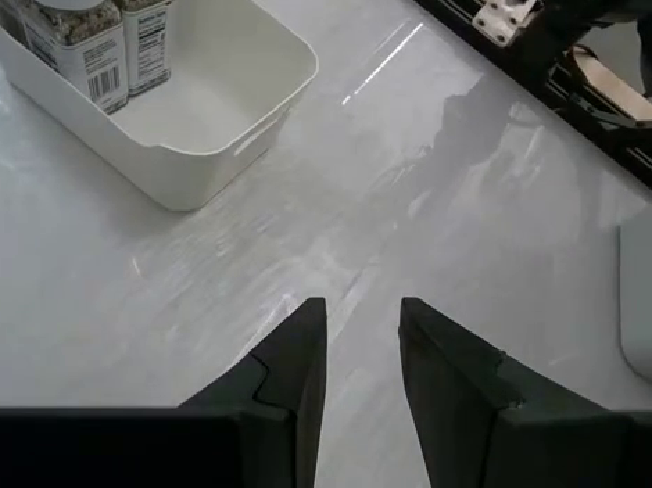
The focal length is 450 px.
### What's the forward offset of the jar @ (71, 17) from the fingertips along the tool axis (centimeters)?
16.8 centimeters

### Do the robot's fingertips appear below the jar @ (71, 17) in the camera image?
yes

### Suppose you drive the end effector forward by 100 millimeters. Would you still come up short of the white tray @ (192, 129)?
yes

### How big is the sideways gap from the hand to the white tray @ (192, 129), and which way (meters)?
left: 0.113 meters

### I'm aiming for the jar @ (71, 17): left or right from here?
left

